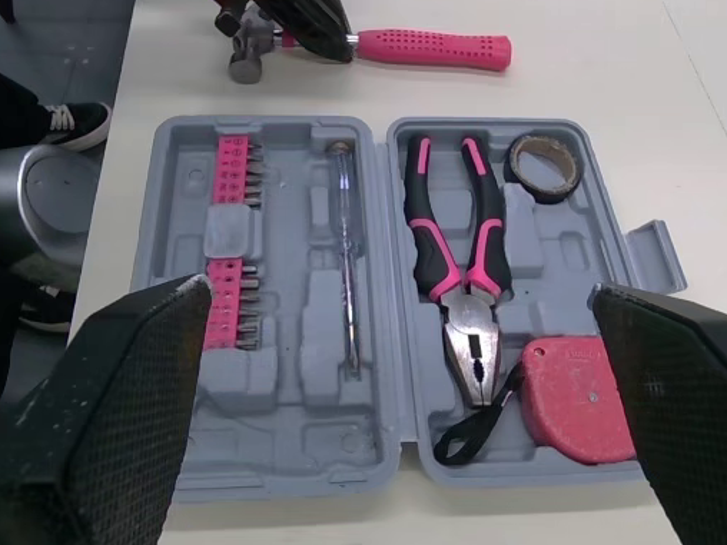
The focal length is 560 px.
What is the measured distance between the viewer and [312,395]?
0.807ft

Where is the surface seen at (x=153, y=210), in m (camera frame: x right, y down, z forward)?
(-0.107, -0.031, 0.283)

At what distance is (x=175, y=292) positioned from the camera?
0.09 m

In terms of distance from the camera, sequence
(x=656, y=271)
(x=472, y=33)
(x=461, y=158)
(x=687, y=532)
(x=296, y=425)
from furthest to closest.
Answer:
1. (x=472, y=33)
2. (x=461, y=158)
3. (x=656, y=271)
4. (x=296, y=425)
5. (x=687, y=532)

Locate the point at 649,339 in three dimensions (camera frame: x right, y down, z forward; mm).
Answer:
(42, 10, 82)

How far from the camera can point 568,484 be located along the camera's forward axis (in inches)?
9.35

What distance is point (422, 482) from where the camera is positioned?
0.25 metres

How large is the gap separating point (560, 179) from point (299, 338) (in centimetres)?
17.2

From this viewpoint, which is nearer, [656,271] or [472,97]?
[656,271]

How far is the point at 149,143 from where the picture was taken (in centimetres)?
32.1

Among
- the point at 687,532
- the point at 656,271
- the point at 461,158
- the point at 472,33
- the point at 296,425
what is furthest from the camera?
the point at 472,33

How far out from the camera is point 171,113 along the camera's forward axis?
1.091ft

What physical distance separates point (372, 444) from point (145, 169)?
0.20m

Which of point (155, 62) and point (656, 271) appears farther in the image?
point (155, 62)

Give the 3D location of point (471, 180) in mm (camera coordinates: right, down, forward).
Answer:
(59, -51, 309)

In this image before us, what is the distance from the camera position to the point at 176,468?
0.08 metres

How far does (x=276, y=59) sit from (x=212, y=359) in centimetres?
20.8

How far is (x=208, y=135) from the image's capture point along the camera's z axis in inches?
12.35

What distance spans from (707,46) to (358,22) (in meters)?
0.25

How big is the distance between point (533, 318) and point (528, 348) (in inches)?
0.73

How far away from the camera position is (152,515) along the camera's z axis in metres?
0.07

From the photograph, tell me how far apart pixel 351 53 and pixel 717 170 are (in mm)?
242

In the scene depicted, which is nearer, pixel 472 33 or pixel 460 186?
pixel 460 186
